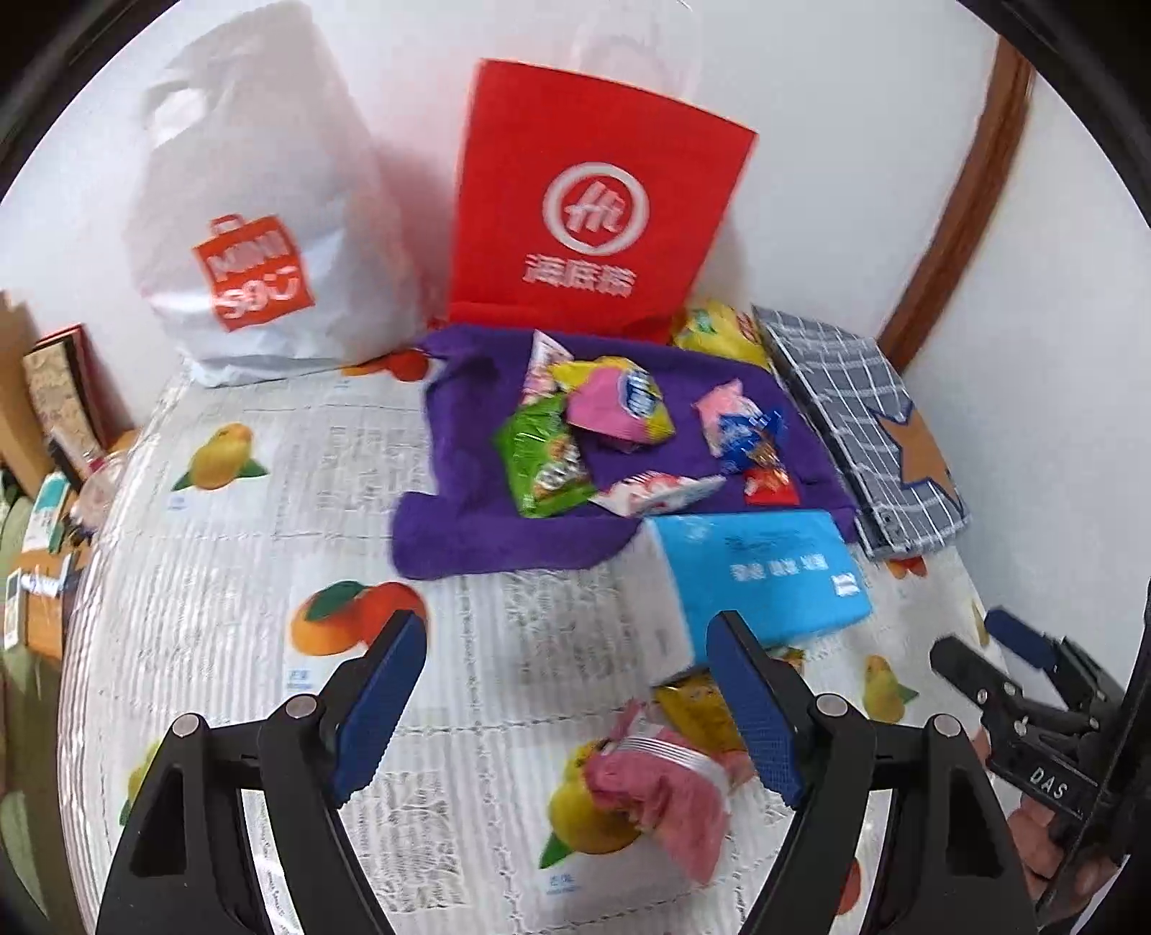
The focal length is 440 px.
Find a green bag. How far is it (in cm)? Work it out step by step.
Pixel: (544, 460)
Endpoints: (504, 471), (578, 447)
Size in pixels = sqrt((578 - 504)^2 + (471 - 447)^2) = 78 px
Physical size ≈ 5.2 cm
Distance = focal length * physical size / size in pixels = 440 * 5.2 / 78 = 29.3 cm
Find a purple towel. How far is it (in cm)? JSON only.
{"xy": [475, 518], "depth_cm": 23.9}
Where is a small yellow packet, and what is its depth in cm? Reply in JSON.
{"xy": [695, 709], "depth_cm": 21.7}
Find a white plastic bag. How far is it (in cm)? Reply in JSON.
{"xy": [267, 230], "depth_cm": 21.0}
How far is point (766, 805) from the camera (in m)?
0.197
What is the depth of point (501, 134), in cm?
23.9
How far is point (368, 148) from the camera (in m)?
0.235
